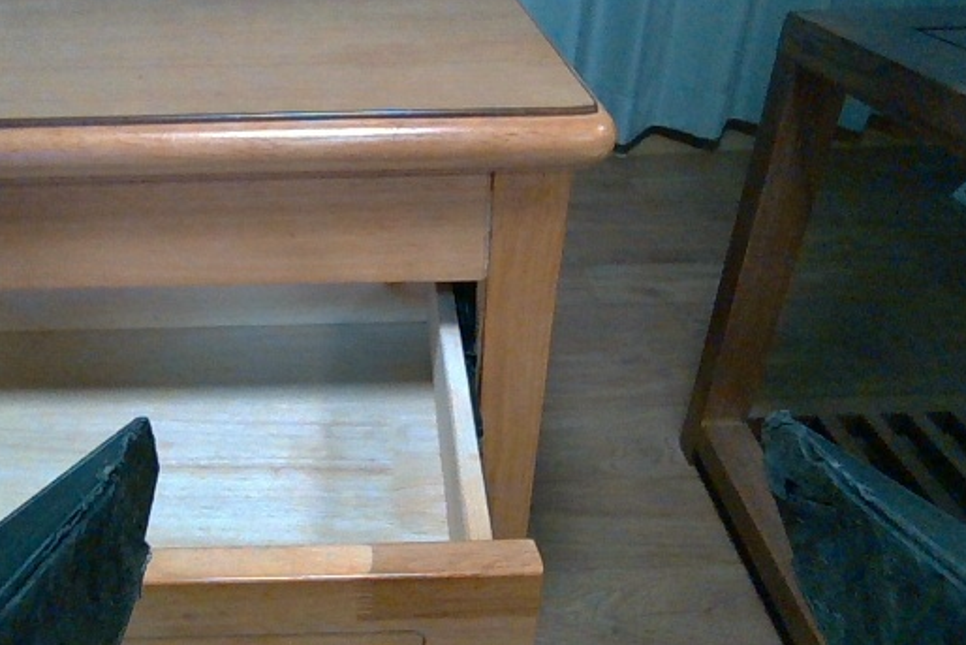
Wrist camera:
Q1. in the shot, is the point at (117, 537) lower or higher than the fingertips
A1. lower

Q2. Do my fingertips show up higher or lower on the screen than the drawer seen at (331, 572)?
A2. higher

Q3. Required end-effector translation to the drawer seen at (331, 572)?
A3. 2.6 centimetres to the left, 13.3 centimetres down, 8.2 centimetres forward

